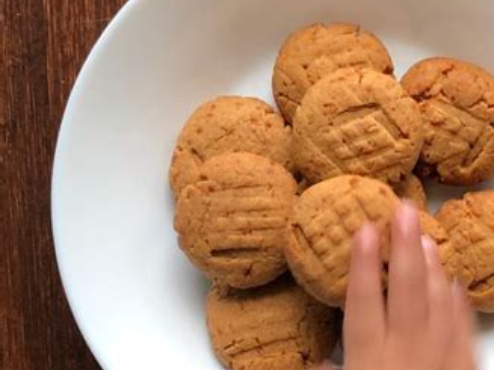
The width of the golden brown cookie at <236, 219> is 2 in.
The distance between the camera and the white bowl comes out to 21 in.
